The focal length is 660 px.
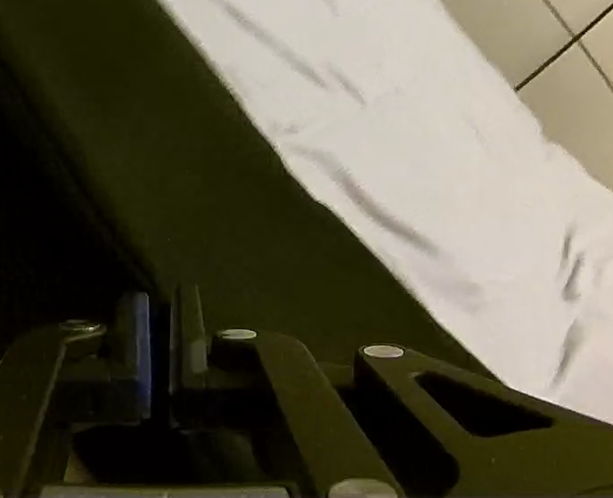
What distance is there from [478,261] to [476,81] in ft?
1.510

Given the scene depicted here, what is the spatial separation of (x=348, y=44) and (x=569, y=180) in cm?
60.7

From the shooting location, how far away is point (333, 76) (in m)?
0.502

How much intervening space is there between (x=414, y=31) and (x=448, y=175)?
28.4 cm

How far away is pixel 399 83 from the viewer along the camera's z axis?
2.057ft

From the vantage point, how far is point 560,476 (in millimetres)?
66

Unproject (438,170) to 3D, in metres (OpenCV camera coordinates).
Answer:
(0.115, -0.065, 0.568)

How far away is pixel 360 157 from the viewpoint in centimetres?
45.7

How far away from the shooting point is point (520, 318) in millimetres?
526

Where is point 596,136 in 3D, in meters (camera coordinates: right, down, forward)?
(1.160, -0.396, 2.442)

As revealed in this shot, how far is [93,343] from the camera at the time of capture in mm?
98

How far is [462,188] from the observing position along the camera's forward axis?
23.18 inches

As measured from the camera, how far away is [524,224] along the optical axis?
68.4 centimetres

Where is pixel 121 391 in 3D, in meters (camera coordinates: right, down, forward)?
(-0.025, 0.021, 0.091)

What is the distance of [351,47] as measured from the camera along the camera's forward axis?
1.877 ft

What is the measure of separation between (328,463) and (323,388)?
0.019 metres
